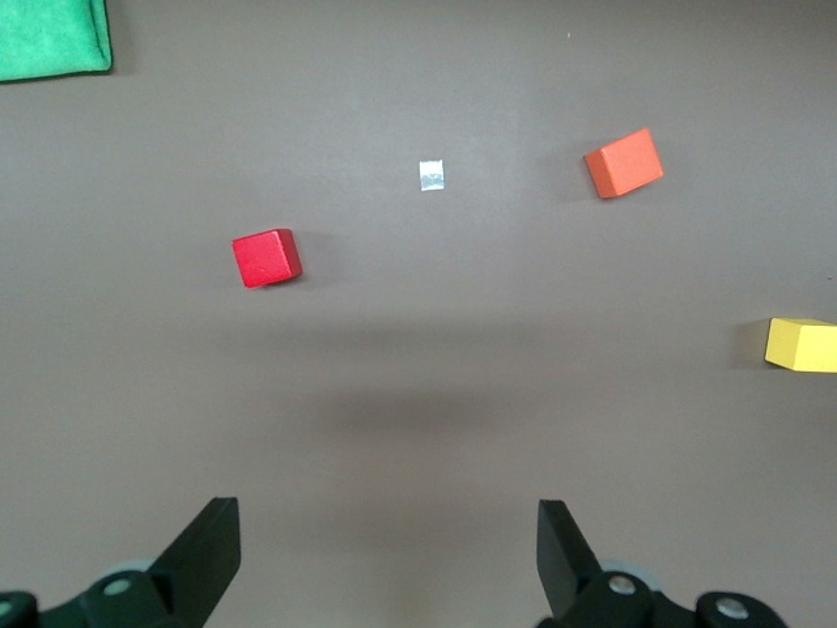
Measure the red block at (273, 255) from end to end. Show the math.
True span: about 5.9 cm
Endpoints: (238, 265), (296, 250)
Apparent span = sqrt((296 - 238)^2 + (265 - 250)^2) = 60 px
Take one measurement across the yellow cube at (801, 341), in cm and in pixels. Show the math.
True span: about 5.4 cm
Endpoints: (800, 371), (803, 320)
Apparent span = sqrt((803 - 800)^2 + (371 - 320)^2) = 51 px
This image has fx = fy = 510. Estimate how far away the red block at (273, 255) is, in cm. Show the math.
Depth = focal length * true span / apparent span = 510 * 5.9 / 60 = 50.1 cm
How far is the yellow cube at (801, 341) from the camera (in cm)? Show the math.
Depth = focal length * true span / apparent span = 510 * 5.4 / 51 = 54.0 cm
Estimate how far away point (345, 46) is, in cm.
50.4
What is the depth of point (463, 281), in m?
0.550
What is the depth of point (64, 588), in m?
0.612
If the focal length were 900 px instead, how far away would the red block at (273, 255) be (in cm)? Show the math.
Depth = focal length * true span / apparent span = 900 * 5.9 / 60 = 88.5 cm
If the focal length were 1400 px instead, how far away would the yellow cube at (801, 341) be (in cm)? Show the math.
Depth = focal length * true span / apparent span = 1400 * 5.4 / 51 = 148.2 cm
